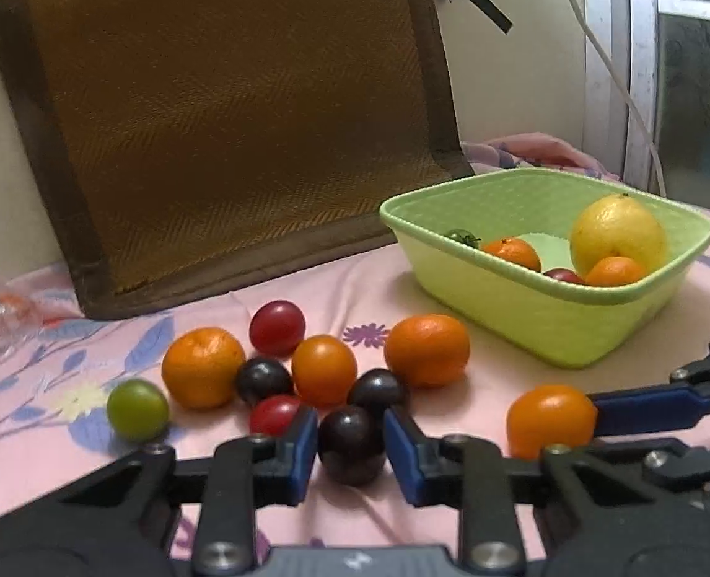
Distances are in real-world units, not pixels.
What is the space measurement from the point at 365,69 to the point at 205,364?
12.05 inches

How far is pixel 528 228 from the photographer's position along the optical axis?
1.153ft

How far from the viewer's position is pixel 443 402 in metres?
0.20

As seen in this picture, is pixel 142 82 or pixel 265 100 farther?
pixel 265 100

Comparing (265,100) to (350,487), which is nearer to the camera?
(350,487)

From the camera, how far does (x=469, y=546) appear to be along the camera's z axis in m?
0.06

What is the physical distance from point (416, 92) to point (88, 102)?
293 millimetres

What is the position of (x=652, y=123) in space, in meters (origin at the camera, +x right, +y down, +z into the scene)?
(0.404, -0.231, 0.507)

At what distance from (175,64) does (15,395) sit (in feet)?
0.88

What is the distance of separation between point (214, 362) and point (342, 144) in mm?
266

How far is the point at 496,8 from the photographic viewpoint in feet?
1.43

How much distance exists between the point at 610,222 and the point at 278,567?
25.1 cm

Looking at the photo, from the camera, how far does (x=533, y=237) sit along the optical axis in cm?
34.6

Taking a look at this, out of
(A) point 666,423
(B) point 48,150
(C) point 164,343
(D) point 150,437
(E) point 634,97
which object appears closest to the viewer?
(A) point 666,423

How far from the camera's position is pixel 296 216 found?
390 mm

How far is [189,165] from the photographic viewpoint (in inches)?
13.87

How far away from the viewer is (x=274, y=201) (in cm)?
39.3

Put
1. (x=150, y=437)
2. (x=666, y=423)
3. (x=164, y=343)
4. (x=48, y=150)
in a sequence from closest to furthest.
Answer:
(x=666, y=423)
(x=150, y=437)
(x=164, y=343)
(x=48, y=150)

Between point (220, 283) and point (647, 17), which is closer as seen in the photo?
point (220, 283)

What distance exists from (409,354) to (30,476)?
190 mm

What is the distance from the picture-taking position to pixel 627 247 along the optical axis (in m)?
0.23

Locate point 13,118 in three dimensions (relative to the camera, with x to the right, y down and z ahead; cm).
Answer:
(-27.5, -14.1, 27.9)

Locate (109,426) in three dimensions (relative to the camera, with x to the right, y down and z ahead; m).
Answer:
(-0.122, 0.067, 0.199)
